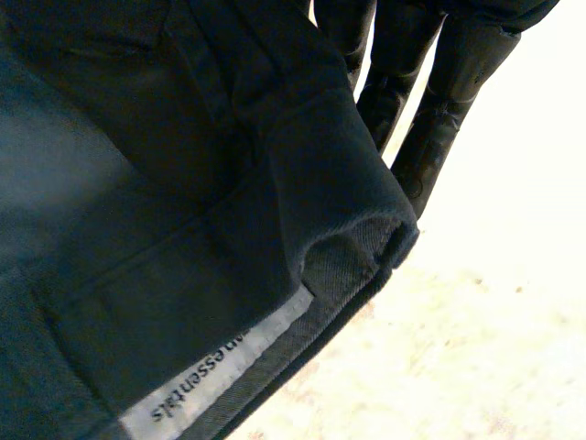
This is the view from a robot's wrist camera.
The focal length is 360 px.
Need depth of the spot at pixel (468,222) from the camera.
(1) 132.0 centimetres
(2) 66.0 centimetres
2

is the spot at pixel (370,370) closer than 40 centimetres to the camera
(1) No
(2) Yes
1

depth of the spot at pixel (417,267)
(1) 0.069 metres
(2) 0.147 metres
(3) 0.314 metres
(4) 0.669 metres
4

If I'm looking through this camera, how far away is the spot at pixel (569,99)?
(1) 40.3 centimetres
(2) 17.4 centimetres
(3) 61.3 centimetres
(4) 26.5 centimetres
3

